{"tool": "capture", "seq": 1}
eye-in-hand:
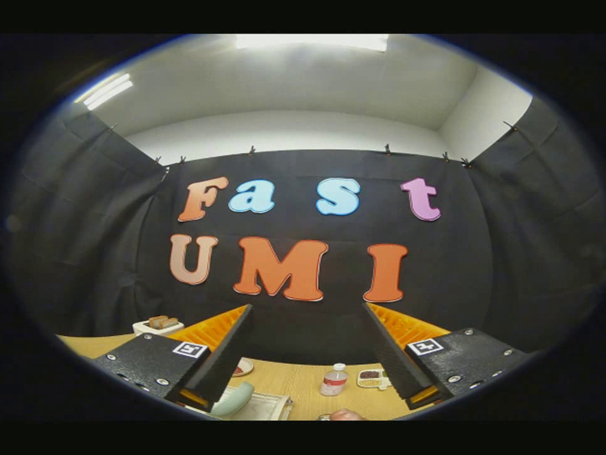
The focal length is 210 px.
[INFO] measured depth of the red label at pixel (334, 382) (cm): 43
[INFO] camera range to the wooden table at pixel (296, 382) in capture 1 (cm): 51
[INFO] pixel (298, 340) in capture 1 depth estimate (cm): 62
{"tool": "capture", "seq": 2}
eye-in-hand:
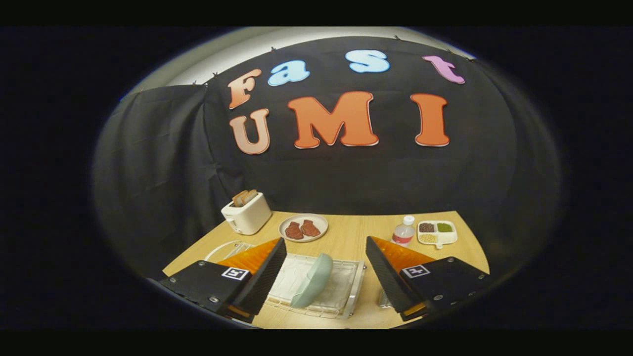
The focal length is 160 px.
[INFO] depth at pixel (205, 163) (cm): 81
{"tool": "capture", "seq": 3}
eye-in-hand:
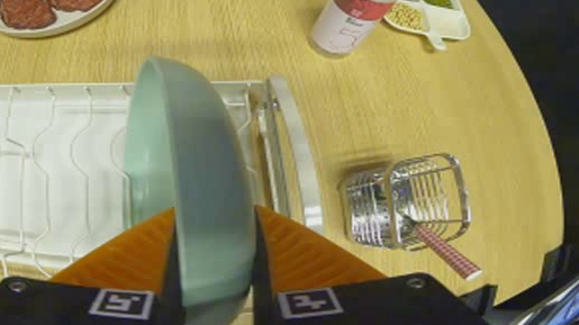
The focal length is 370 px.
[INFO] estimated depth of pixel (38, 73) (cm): 32
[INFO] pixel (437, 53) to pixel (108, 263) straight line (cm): 49
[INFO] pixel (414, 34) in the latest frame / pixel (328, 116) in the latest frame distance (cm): 20
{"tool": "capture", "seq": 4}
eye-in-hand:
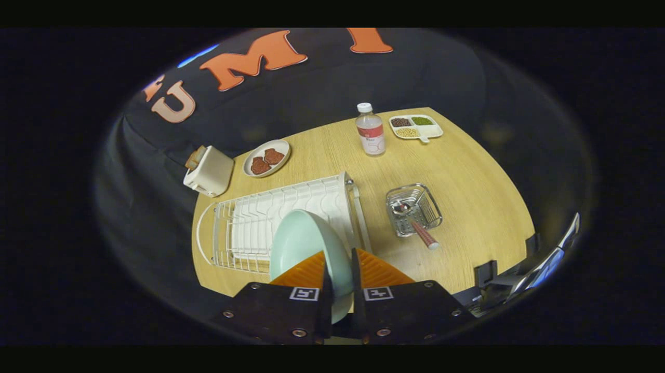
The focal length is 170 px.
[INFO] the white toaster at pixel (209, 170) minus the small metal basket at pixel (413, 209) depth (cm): 13
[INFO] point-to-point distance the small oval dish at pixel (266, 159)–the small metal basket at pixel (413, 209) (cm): 49
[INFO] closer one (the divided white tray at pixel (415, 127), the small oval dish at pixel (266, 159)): divided white tray
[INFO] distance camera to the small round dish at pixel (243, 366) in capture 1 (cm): 56
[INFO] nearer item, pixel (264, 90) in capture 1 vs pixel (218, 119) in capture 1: pixel (264, 90) in capture 1
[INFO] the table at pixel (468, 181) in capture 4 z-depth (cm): 34
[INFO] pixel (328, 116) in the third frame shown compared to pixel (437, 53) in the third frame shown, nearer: pixel (328, 116) in the third frame shown
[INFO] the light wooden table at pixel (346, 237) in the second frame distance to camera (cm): 54
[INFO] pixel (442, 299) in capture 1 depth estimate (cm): 60
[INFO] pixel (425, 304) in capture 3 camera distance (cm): 8
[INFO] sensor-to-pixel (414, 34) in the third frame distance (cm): 46
